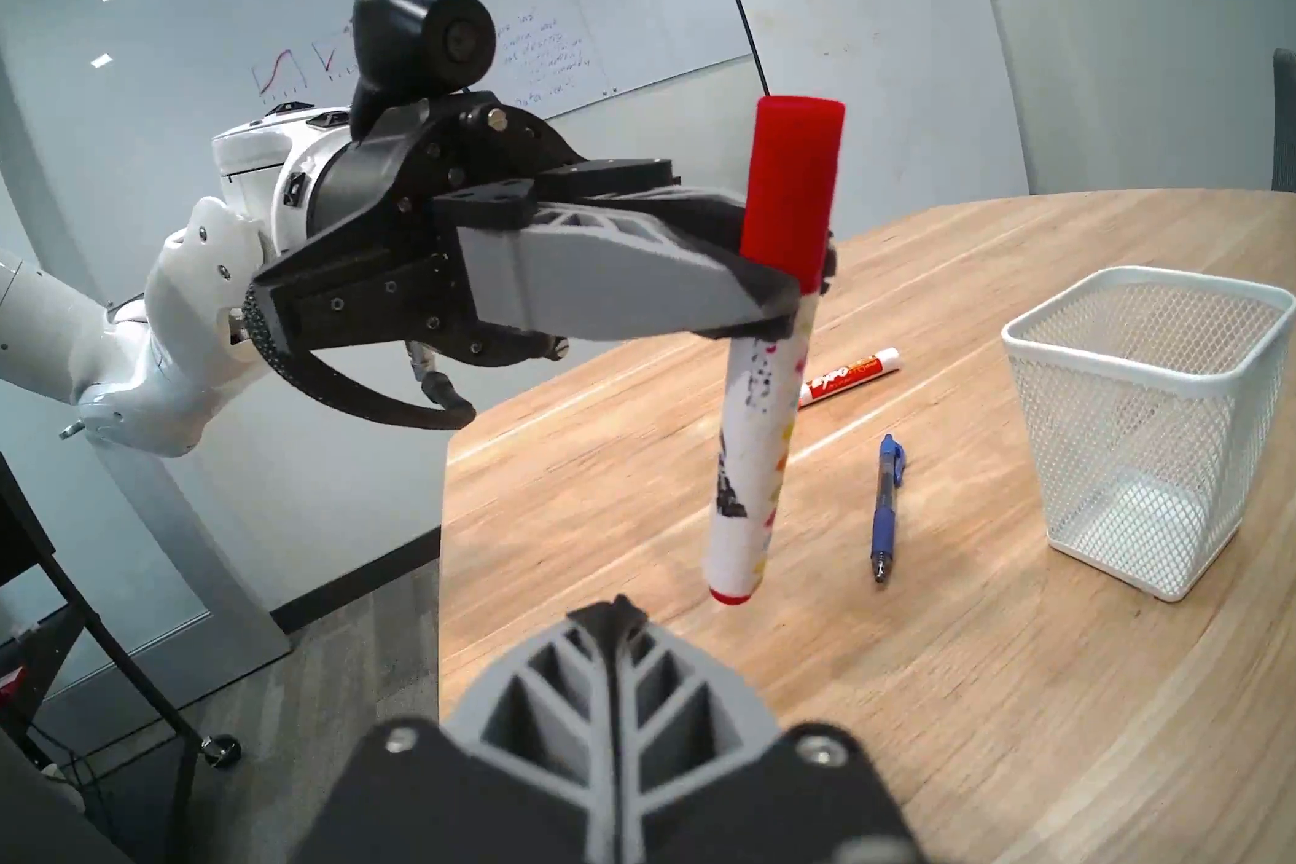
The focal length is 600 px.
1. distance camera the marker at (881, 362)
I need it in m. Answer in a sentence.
In this image, the depth of the marker at (881, 362) is roughly 0.476 metres.
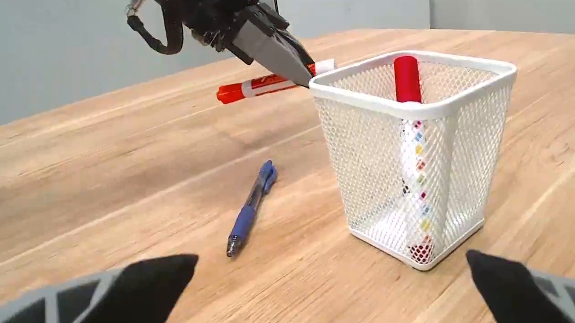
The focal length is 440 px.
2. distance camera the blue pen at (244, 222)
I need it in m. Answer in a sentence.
In this image, the depth of the blue pen at (244, 222) is roughly 0.319 metres.
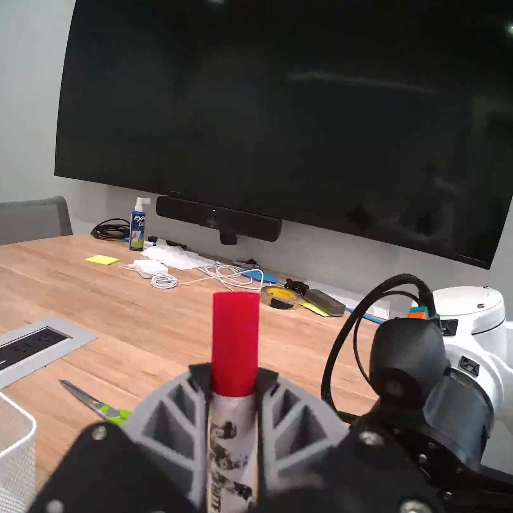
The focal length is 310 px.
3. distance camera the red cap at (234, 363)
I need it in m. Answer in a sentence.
In this image, the depth of the red cap at (234, 363) is roughly 0.103 metres.
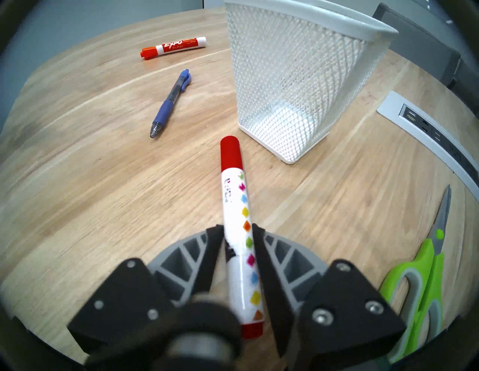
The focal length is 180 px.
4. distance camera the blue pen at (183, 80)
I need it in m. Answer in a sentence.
In this image, the depth of the blue pen at (183, 80) is roughly 0.222 metres.
